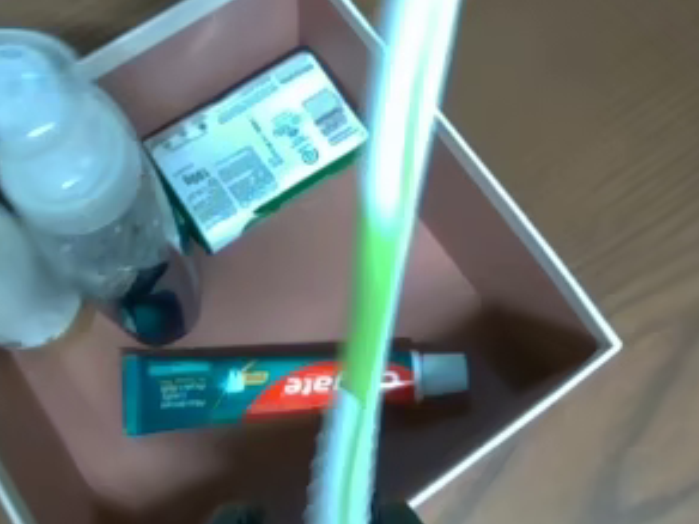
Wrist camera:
### Where along the depth axis is the point at column 190, row 238, counting from the camera?
[A] 34.6 cm [B] 118.4 cm [C] 78.5 cm [D] 52.1 cm
A

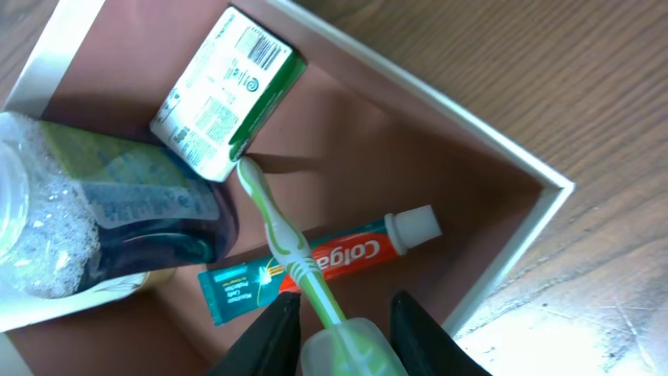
### Where along the depth axis is the point at column 515, row 330, counting from the camera?
[A] 16.0 cm [B] 7.4 cm
A

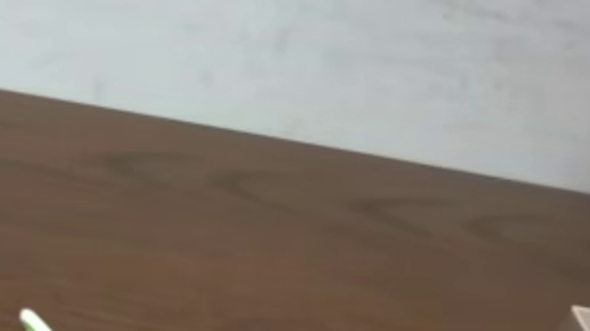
### Where along the depth axis is the point at column 78, row 289, counting from the camera?
[A] 24.0 cm [B] 37.6 cm [C] 58.9 cm [D] 92.2 cm
B

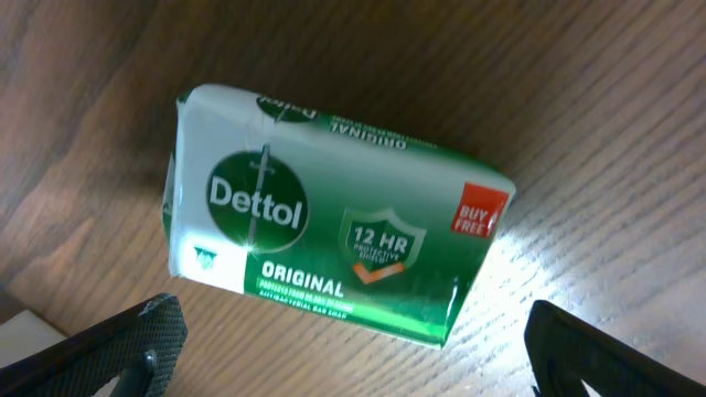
### Where along the depth axis is the point at column 103, row 340, counting from the camera?
[A] 14.0 cm [B] 1.7 cm [C] 3.5 cm [D] 7.0 cm
D

